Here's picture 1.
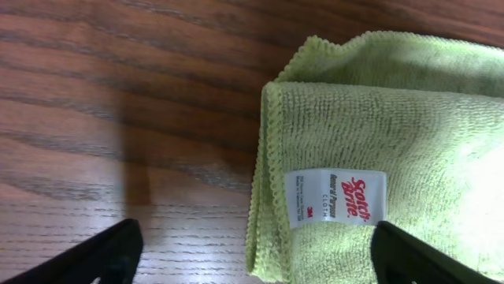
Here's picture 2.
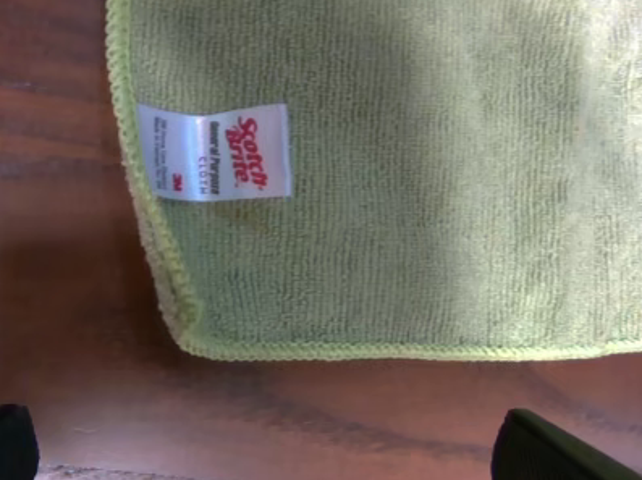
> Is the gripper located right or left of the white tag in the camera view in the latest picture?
right
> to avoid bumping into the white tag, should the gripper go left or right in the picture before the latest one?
left
